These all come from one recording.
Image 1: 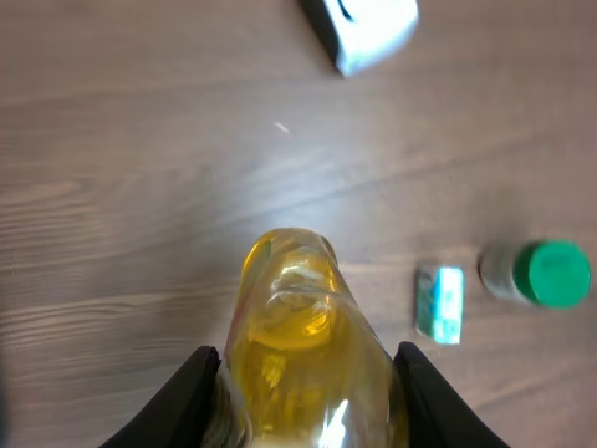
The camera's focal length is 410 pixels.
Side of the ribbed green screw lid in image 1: right.
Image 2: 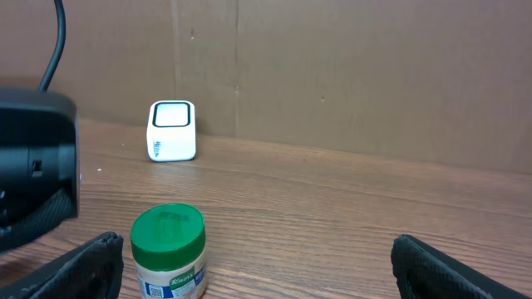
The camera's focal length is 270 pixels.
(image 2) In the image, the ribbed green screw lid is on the left.
